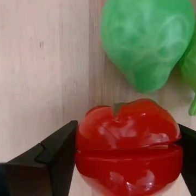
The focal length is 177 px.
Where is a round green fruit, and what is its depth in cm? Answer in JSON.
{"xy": [147, 40], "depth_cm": 8.3}
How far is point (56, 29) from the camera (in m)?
0.124
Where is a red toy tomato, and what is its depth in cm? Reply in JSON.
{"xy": [128, 142], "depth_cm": 7.7}
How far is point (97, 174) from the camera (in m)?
0.076
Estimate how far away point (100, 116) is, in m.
0.083
